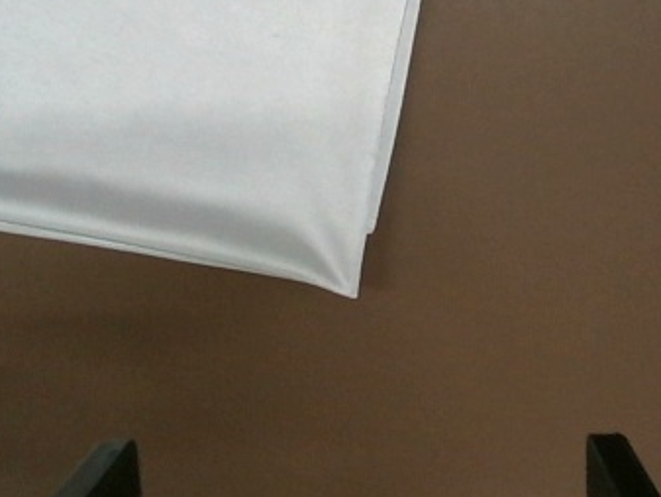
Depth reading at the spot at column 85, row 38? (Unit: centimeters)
I'd say 47.9 centimeters.

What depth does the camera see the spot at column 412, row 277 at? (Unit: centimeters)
The camera is 51.2 centimeters from the spot at column 412, row 277.

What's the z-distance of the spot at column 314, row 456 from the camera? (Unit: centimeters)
About 55.0 centimeters.

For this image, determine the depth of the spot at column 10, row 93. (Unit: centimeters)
49.2 centimeters from the camera.

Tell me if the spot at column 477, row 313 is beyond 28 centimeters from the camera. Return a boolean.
true

